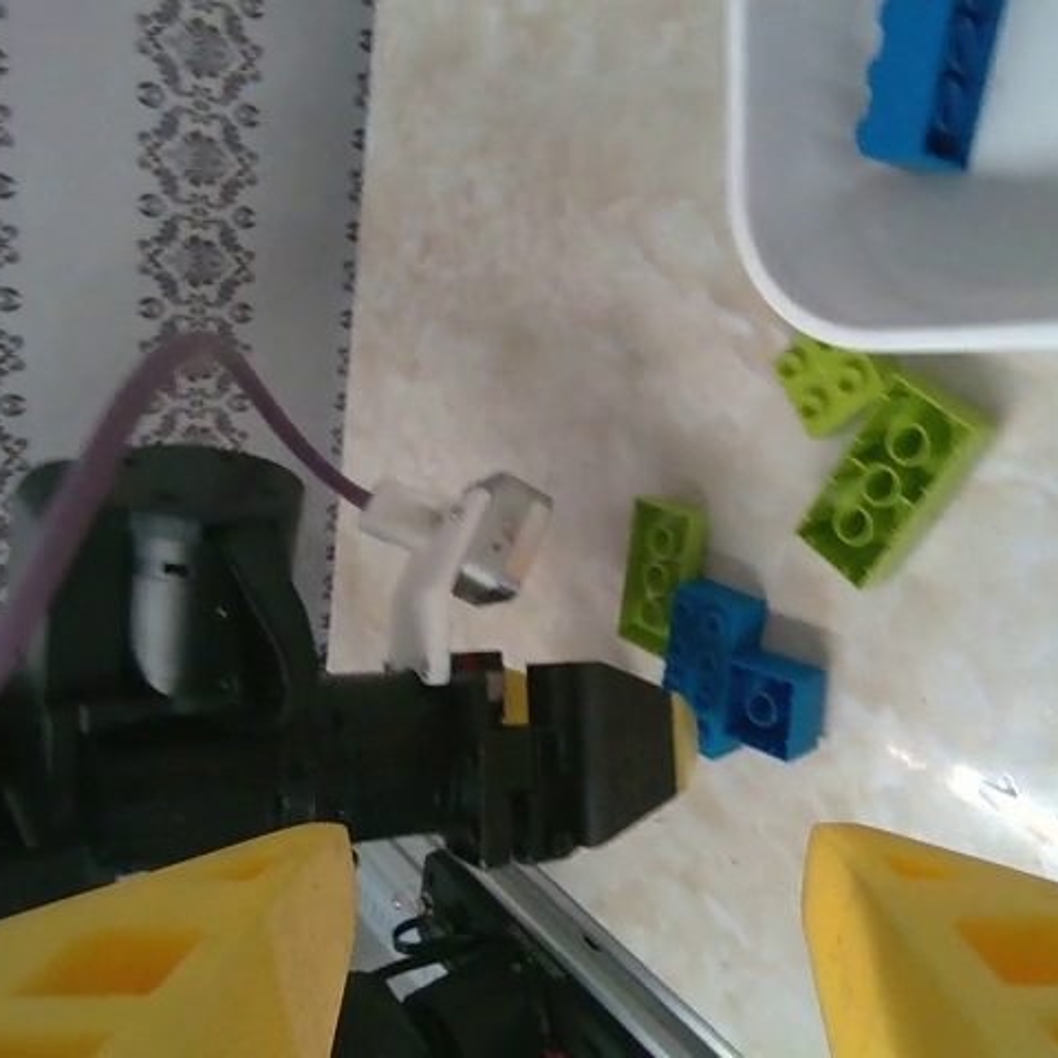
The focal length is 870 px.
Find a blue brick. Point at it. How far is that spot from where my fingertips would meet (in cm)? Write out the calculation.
Where the fingertips would meet: at (579, 866), depth ≈ 9.3 cm
Blue brick: at (776, 693), depth ≈ 31.6 cm
Ahead = object depth - fingertip depth = 31.6 - 9.3 = 22.3 cm
Right of the fingertips ≈ 7.3 cm
Down from the fingertips ≈ 2.1 cm
Straight-line distance = sqrt(ahead^2 + right^2 + down^2) = sqrt(22.3^2 + 7.3^2 + 2.1^2) = 23.6 cm
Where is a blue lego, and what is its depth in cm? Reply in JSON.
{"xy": [929, 76], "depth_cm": 23.6}
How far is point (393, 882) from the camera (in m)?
0.58
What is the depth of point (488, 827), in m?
0.27
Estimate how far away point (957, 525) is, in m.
0.28
